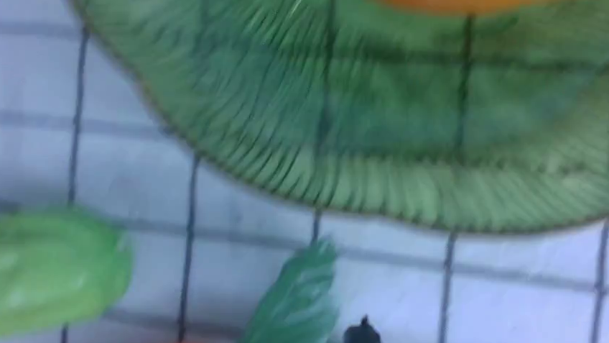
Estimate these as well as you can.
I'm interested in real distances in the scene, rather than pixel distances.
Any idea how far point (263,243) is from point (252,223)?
0.8 cm

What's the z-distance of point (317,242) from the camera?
23.4 cm

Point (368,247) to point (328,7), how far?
8.7 cm

